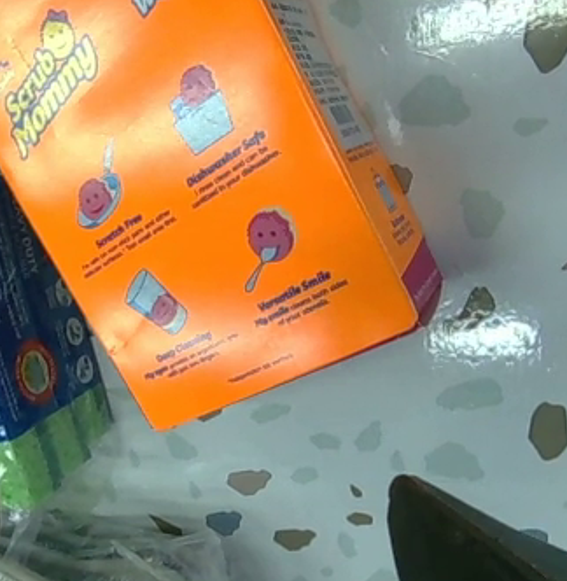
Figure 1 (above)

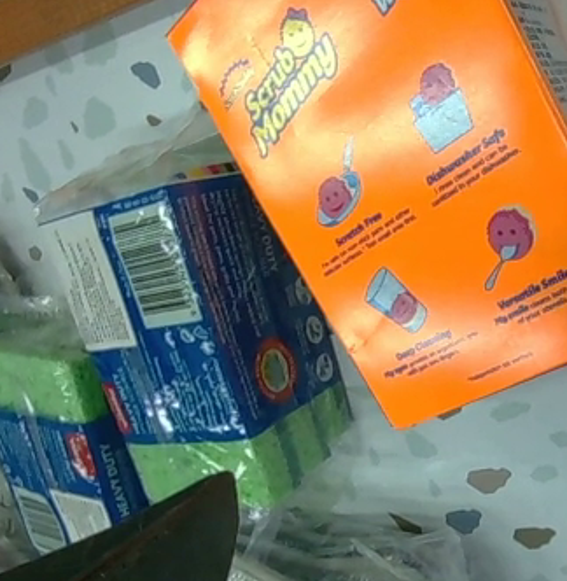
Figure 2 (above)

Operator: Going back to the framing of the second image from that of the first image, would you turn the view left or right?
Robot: left
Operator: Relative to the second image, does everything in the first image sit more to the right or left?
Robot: left
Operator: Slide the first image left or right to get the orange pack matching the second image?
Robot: right
